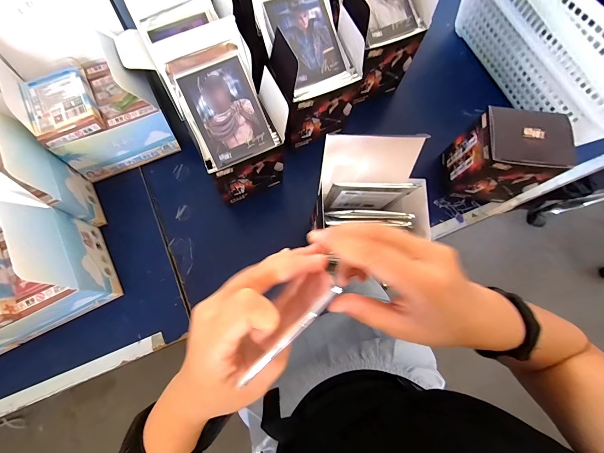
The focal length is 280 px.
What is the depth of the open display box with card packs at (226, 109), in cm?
34.9
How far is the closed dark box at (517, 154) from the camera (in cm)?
35.9
